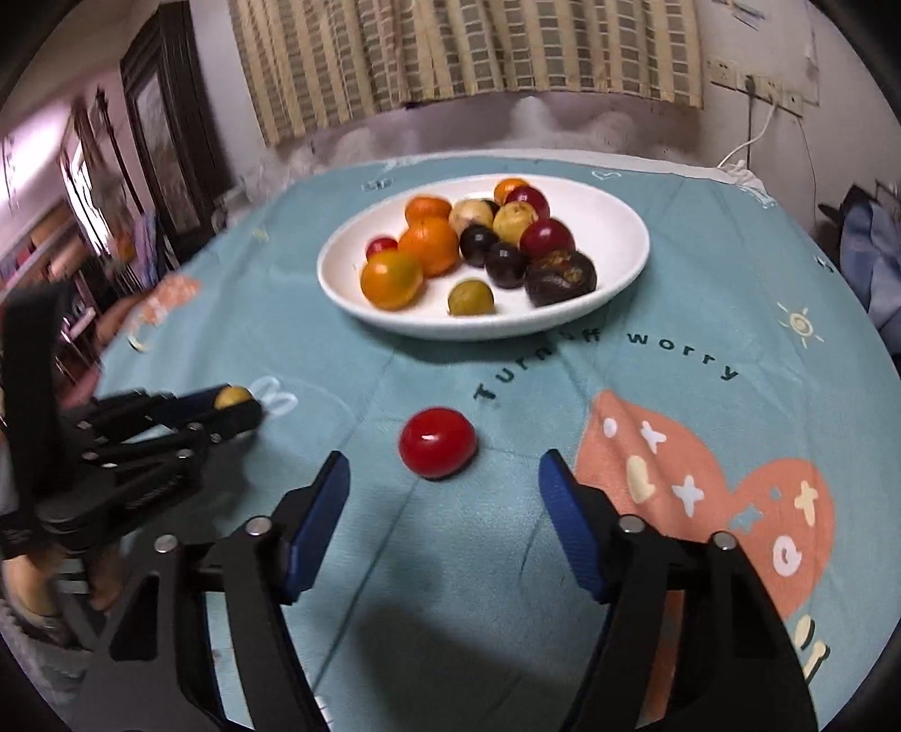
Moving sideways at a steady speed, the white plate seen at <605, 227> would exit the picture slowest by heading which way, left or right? Left.
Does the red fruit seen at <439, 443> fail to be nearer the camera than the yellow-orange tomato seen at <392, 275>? No.
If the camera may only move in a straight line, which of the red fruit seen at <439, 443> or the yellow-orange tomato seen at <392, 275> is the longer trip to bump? The yellow-orange tomato.
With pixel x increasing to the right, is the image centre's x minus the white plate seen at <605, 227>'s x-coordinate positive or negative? Negative.
